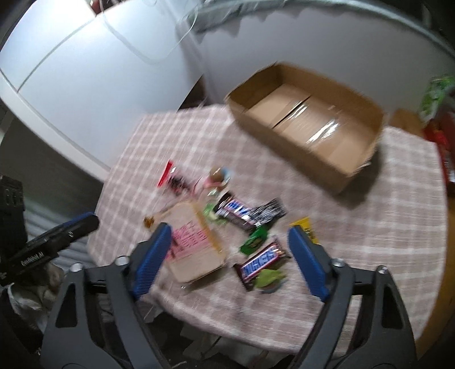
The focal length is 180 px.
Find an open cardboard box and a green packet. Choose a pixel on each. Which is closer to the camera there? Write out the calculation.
Open cardboard box: at (307, 125), depth ≈ 28.4 cm
Green packet: at (254, 241), depth ≈ 21.8 cm
Compare the depths: 21.8 < 28.4
Answer: green packet
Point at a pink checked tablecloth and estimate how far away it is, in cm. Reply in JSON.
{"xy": [355, 227], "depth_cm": 19.2}
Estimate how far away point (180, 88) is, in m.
0.652
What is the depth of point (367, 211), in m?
0.192
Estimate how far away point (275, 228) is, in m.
0.232
